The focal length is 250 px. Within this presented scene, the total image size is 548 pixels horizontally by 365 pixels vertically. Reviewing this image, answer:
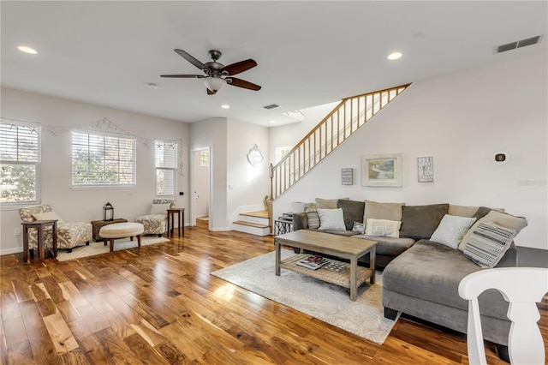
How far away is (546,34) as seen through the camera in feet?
9.07

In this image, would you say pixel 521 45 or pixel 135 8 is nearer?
pixel 135 8

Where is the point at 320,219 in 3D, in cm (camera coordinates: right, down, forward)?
(82, 65, 434)

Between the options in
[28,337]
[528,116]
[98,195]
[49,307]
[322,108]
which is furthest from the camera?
[322,108]

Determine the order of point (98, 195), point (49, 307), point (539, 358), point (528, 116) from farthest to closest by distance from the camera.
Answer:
point (98, 195) > point (528, 116) > point (49, 307) > point (539, 358)

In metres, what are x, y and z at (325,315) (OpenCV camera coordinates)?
(0.51, 1.31, 2.44)

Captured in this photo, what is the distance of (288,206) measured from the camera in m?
5.75

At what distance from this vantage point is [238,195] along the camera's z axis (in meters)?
6.77

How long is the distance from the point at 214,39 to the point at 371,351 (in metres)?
3.40

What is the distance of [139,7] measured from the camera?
2.29 metres

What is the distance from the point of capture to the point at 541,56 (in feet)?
10.5

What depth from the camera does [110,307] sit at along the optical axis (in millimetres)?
2605

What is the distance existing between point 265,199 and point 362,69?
4790mm

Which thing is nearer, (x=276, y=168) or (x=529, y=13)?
(x=529, y=13)

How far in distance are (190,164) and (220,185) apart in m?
1.33

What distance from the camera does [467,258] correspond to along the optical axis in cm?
258

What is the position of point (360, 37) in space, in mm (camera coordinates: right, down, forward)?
(975, -1628, 2777)

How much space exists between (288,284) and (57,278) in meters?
3.13

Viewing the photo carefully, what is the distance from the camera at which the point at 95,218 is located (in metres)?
5.43

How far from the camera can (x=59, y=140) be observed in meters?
4.95

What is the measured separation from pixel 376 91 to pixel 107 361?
5.07m

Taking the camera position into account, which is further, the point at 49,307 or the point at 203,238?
the point at 203,238

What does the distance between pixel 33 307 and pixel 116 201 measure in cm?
341
